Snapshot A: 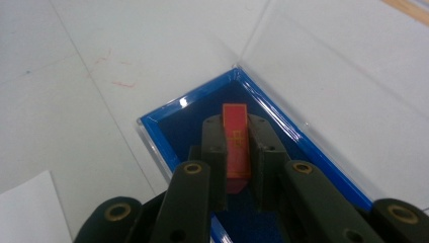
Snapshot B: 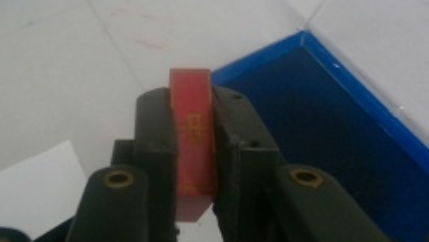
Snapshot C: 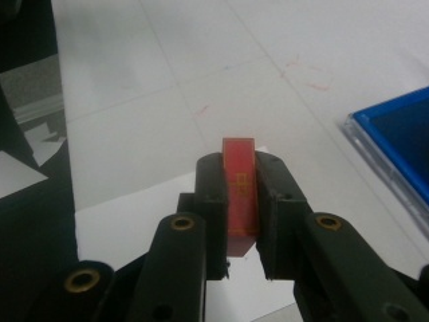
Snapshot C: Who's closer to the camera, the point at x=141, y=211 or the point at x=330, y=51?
The point at x=141, y=211
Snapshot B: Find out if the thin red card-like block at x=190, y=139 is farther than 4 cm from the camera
Yep
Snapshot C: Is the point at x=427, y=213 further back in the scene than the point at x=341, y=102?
Nope
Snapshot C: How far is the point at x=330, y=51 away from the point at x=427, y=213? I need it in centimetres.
~17.1 cm
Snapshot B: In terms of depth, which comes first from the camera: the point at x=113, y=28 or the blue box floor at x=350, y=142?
The blue box floor at x=350, y=142
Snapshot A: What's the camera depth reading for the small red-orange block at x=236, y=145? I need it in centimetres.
~8.9 cm
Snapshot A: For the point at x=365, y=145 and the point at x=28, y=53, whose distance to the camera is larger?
The point at x=28, y=53
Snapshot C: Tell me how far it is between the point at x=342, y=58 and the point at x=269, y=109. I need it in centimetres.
~9.4 cm
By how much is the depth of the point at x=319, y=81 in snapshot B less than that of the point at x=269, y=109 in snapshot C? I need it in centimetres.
3.6 cm
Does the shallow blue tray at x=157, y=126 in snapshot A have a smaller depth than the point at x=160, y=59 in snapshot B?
Yep
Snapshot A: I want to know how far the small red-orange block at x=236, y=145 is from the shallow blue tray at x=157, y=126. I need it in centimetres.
~7.1 cm
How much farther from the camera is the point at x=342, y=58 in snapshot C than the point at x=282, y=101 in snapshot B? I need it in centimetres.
7.0 cm
